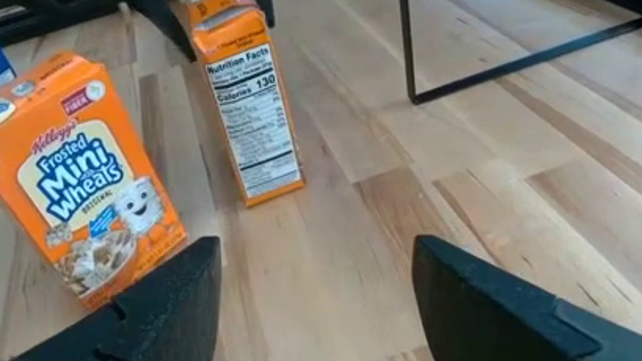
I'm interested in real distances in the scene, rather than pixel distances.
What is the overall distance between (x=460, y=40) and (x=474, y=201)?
0.198m

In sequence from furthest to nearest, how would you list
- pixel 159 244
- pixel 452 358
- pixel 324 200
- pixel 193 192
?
1. pixel 193 192
2. pixel 324 200
3. pixel 159 244
4. pixel 452 358

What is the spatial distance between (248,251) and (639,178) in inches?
8.76

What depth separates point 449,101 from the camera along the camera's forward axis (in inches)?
15.01

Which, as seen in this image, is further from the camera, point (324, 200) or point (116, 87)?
point (116, 87)

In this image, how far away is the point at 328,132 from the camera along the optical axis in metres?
0.375

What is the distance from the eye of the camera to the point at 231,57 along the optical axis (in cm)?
25.7

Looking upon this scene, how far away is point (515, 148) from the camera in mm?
331

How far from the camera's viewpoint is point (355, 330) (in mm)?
251

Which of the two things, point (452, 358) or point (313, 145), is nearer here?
point (452, 358)

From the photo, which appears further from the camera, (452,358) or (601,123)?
(601,123)

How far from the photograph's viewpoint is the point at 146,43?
0.562m

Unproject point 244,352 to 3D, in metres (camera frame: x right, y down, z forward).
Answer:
(-0.038, 0.085, 0.251)

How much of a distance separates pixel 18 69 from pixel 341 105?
16.57 inches

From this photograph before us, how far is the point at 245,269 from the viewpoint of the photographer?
290 mm

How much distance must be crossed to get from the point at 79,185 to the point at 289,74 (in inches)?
9.52

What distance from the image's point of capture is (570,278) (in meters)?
0.256

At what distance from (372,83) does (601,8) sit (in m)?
0.208

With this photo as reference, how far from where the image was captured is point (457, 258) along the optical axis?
94 mm

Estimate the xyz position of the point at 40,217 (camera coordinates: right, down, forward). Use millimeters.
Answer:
(-137, 18, 238)

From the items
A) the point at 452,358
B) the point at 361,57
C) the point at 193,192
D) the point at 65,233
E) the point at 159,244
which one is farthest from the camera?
the point at 361,57

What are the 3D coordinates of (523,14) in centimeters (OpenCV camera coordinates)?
(17.7, -14.6, 46.1)
